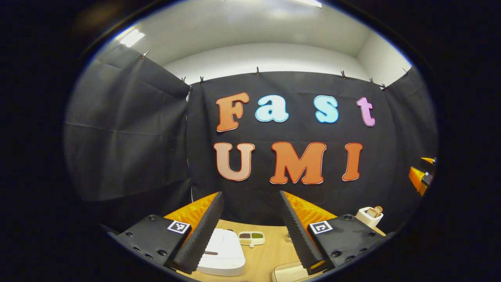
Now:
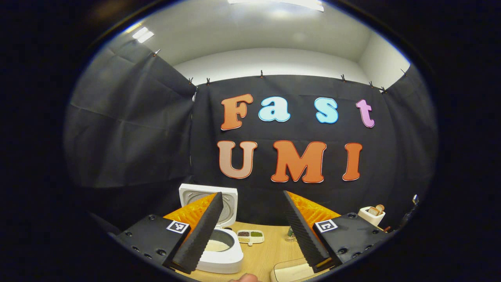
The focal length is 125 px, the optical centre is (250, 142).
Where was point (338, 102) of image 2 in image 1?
[338, 100]
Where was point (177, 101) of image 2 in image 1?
[170, 103]
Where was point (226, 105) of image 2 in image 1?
[221, 105]
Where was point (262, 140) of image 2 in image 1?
[260, 141]
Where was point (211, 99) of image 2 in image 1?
[206, 98]
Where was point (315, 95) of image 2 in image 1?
[314, 93]
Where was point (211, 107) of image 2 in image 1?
[206, 107]
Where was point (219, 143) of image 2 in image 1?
[216, 145]
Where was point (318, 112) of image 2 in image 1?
[317, 111]
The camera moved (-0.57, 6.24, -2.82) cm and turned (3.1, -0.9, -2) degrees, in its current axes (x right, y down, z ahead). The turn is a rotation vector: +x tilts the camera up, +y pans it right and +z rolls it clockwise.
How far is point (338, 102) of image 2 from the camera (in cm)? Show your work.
Match in image 1: (338, 100)
Lens distortion: too large to triangulate
Depth by eye ≈ 77.0 cm
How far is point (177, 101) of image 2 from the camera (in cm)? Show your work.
Match in image 1: (170, 103)
Lens distortion: too large to triangulate
Depth by eye ≈ 95.9 cm
